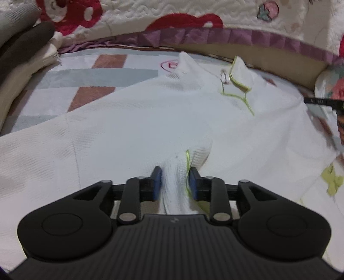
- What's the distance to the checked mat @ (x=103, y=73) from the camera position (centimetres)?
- 28.9cm from the camera.
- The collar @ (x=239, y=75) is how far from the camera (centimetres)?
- Looks like 33.3cm.
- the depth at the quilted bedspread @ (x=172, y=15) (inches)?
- That's 12.7in.
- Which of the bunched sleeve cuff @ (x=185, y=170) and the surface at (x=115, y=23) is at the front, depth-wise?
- The bunched sleeve cuff @ (x=185, y=170) is the nearer one.
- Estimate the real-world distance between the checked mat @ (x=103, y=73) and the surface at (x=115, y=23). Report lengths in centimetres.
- I'd say 16.4cm.
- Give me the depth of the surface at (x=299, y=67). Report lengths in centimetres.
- That's 42.4cm.
